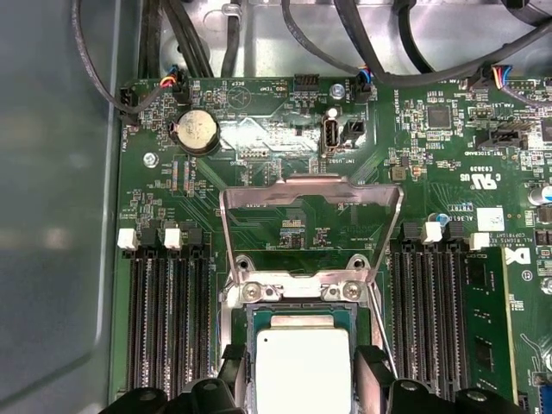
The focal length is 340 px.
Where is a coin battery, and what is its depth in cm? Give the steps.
Location: (197, 131)
Edge pixels: (180, 115), (215, 150)
Size in the image = √((215 - 180)² + (150 - 115)²) = 49 px
Real size ≈ 2.4 cm
Distance from the camera = focal length × real size / size in the image = 340 × 2.4 / 49 = 16.7 cm
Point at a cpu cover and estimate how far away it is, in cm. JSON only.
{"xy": [311, 191], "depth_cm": 17.0}
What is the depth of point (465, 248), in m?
0.155
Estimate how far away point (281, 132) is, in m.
0.173
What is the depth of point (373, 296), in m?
0.159
